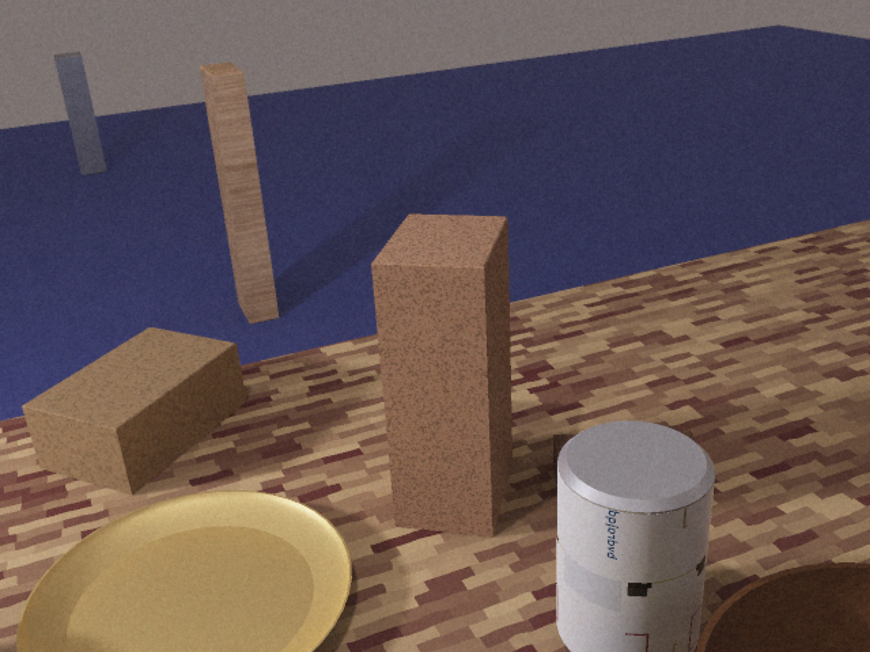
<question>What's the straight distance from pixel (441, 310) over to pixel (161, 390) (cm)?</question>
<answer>24.7</answer>
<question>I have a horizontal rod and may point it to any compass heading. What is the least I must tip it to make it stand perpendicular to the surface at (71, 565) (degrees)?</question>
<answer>61</answer>
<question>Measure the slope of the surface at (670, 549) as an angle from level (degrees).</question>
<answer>90</answer>
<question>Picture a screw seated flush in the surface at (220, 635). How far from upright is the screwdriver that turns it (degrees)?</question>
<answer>0</answer>
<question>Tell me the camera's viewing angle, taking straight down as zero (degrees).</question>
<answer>64</answer>
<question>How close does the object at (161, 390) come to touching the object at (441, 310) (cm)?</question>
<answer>16.6</answer>
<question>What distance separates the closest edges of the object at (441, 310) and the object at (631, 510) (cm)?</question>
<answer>6.6</answer>
